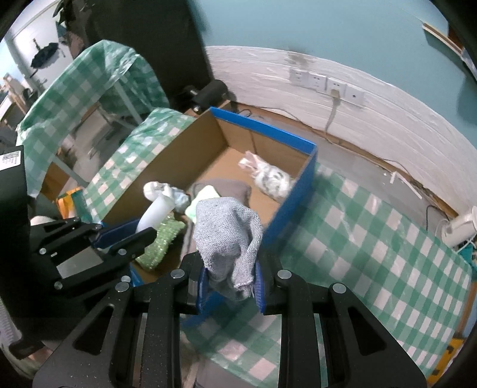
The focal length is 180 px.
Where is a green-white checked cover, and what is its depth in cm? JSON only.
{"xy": [131, 70], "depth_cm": 46.8}
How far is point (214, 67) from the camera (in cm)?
89.2
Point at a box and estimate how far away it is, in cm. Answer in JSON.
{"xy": [209, 148], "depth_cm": 39.3}
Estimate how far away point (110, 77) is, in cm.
40.2
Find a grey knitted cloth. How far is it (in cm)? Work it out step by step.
Position in the image: (227, 233)
Opposite edges: (196, 245), (257, 251)
Span in pixels = sqrt((257 - 196)**2 + (251 - 245)**2) = 61 px
Actual span ~ 3.3 cm
Depth = focal length * actual span / span in pixels = 180 * 3.3 / 61 = 9.7 cm
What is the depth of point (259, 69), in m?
0.750
